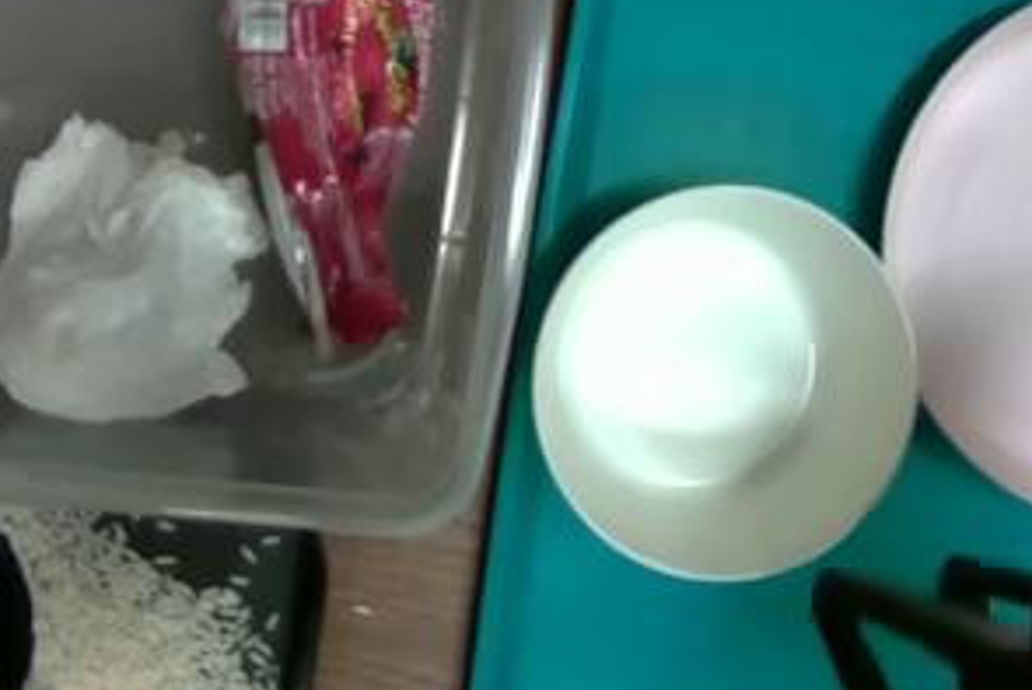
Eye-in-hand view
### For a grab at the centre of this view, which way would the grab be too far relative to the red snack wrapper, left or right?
right

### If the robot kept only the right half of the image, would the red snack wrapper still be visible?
no

